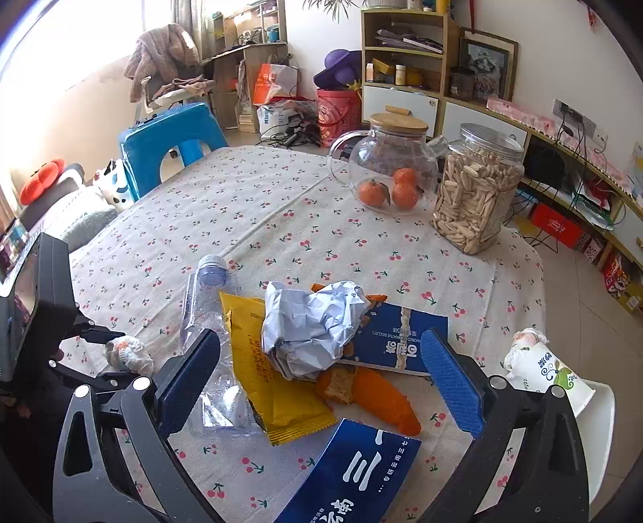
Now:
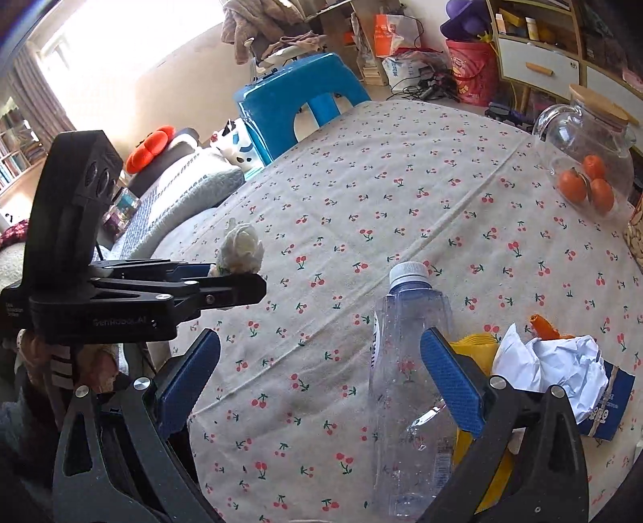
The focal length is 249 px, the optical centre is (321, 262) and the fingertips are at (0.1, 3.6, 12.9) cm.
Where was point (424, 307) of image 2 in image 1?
[214, 281]
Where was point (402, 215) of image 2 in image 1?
[220, 232]
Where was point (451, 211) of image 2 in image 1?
[256, 225]
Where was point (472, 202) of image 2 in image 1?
[275, 218]
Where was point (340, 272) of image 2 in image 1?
[172, 275]
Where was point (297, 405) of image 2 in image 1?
[145, 371]
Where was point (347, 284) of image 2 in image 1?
[176, 282]
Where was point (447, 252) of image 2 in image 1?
[248, 253]
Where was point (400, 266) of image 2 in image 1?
[204, 258]
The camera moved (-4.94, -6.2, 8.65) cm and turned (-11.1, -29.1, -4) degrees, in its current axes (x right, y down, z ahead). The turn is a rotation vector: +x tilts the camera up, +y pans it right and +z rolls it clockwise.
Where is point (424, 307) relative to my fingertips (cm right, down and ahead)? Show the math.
In image 1: (214, 281)
Lens distortion: small
Without the rotation = (214, 281) rotated by (11.1, 29.1, 4) degrees = (347, 229)
Shift in y = 229 − 307 = -78 px
Pixels from centre = 229 − 262 = -33 px
Depth = (focal length × move down − pixels from centre × move ahead) ÷ shift = (249 × (-6.2) − (-33) × 8.65) ÷ (-78) = (-1543.8 − (-285.45)) ÷ (-78) = -1258.35 ÷ (-78) = 16.1 cm
Right of the camera ≈ 7.2 cm
Down from the camera ≈ 3.1 cm
Offset = (right, down, depth) − fingertips = (7.2, 3.1, 16.1) − (0.1, 3.6, 12.9) = (7.1, -0.5, 3.2) cm
If I closed now, would that point be between the fingertips? no
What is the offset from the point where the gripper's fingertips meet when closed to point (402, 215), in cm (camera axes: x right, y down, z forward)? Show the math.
In image 1: (220, 232)
Lens distortion: too large to triangulate
Depth by eye ≈ 25.2 cm
Right of the camera ≈ 8.6 cm
Down from the camera ≈ -5.1 cm
Offset = (right, down, depth) − fingertips = (8.6, -5.1, 25.2) − (0.1, 3.6, 12.9) = (8.5, -8.7, 12.3) cm
If I closed now, would that point be between the fingertips? no
